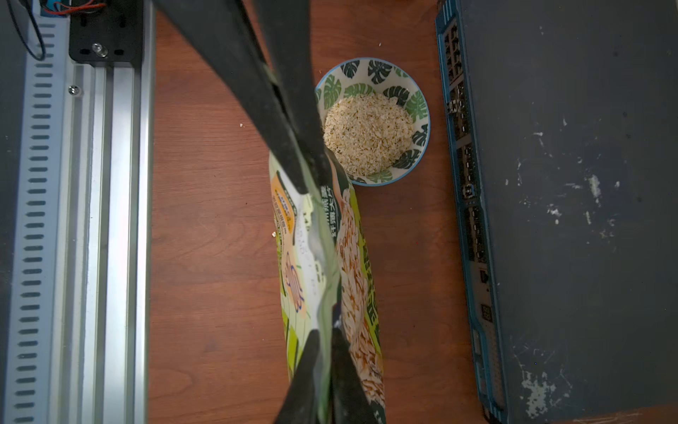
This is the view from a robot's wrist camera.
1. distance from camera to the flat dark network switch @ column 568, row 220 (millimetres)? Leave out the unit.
259
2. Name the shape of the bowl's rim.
Round.
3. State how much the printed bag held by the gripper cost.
The photo doesn't show what the bag cost, so I can't tell.
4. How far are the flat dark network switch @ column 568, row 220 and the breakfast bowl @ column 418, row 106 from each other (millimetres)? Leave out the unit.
202
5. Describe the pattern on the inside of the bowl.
It has green and dark leaf shapes on a pale background.
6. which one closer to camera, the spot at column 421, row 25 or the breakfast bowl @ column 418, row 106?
breakfast bowl @ column 418, row 106
